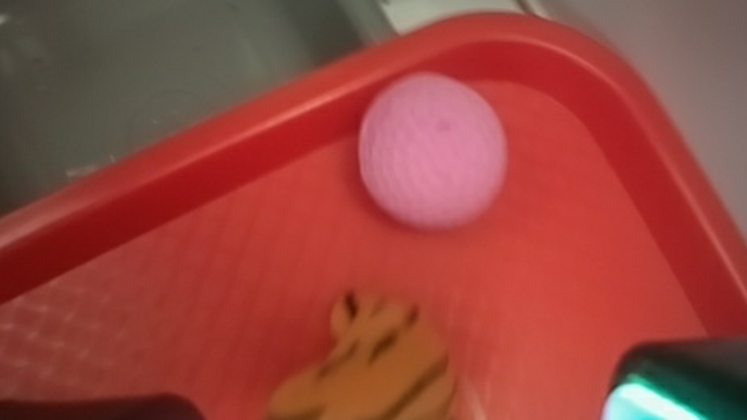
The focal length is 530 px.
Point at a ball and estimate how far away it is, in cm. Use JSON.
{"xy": [433, 139], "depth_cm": 12.7}
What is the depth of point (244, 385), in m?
0.14
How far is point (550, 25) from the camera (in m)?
0.16
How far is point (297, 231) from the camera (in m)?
0.15
